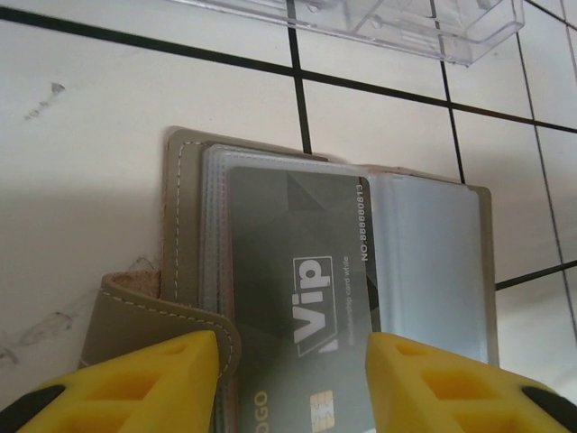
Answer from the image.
[request] Next, the distance between point column 80, row 129 and the VIP credit card located at column 298, row 262.
[reply] 7.2 cm
[request] What distance is the VIP credit card located at column 298, row 262 from the camera at?
[reply] 11.2 cm
[request] Need depth of point column 315, row 166 from the camera.
[reply] 12.2 cm
[request] How far apart are point column 161, row 59 and point column 177, row 351 in real space, point to point?
[reply] 8.5 cm
[request] please estimate depth for point column 265, row 42
[reply] 13.1 cm
[request] Estimate how far from the lens point column 80, row 129 is.
[reply] 9.4 cm
[request] How far away from the viewer does point column 182, row 82 sit?
[reply] 11.1 cm
